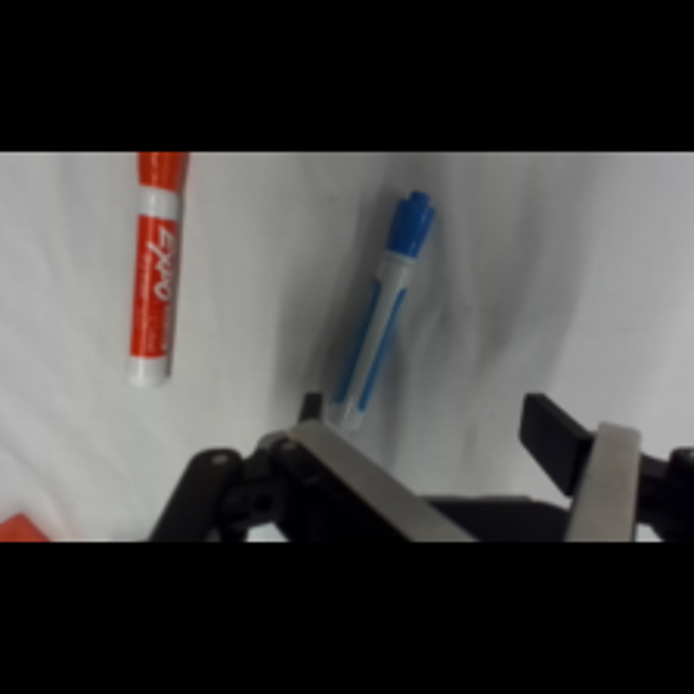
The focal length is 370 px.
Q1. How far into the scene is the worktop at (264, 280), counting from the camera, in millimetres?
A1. 185

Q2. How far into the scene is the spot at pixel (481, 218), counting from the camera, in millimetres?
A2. 187

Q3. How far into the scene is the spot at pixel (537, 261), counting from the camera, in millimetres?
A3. 195

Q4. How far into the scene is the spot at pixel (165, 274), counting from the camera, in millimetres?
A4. 167

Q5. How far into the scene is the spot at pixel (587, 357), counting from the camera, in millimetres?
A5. 212

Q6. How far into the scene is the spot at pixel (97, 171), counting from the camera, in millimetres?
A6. 165

